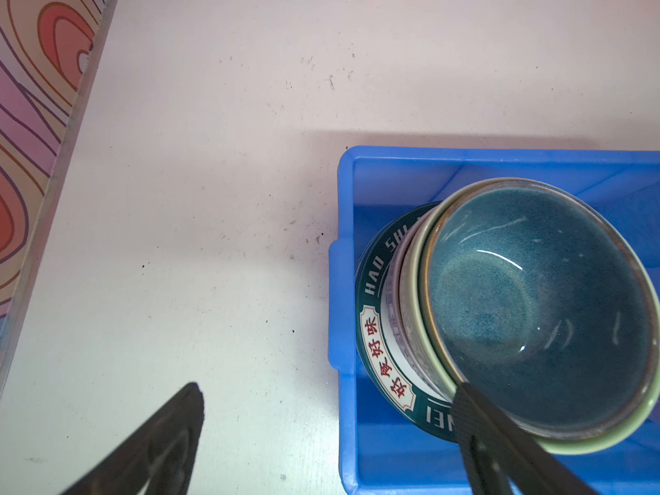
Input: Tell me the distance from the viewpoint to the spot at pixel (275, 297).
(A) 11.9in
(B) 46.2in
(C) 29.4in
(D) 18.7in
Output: (A)
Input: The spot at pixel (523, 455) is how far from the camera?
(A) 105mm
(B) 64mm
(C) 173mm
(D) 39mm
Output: (B)
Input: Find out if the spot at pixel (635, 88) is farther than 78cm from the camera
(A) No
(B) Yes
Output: (A)
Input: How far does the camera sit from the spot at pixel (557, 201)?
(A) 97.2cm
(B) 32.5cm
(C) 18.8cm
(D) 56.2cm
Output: (C)
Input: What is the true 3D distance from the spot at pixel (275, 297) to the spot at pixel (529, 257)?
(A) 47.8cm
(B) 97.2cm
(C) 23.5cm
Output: (C)
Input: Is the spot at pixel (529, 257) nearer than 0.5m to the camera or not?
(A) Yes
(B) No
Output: (A)
